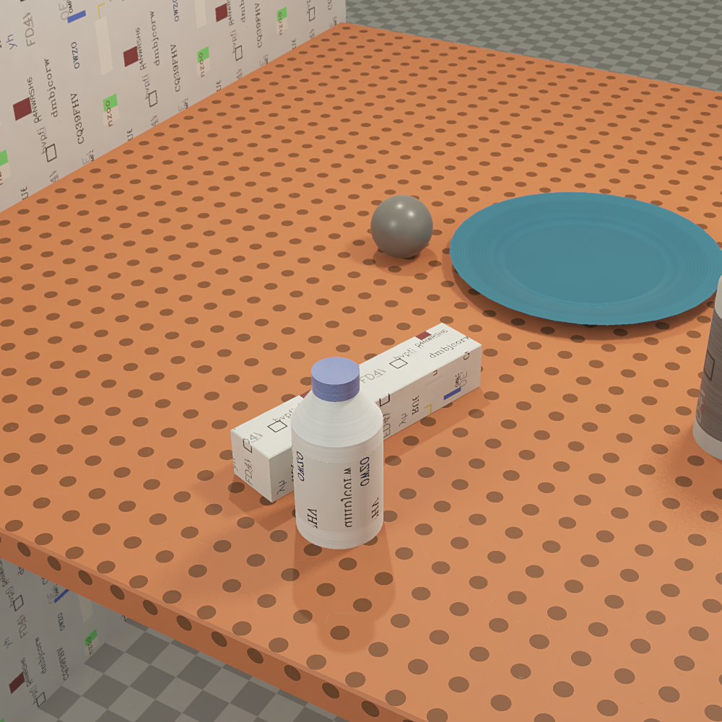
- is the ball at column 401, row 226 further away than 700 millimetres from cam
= yes
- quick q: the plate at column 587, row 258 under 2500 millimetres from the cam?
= yes
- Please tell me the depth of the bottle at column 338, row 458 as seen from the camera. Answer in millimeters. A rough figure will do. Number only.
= 757
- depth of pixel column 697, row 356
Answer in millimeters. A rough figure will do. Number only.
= 979
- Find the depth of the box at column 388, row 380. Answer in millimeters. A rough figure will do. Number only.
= 887
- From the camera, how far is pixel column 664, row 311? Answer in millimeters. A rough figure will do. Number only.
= 1010
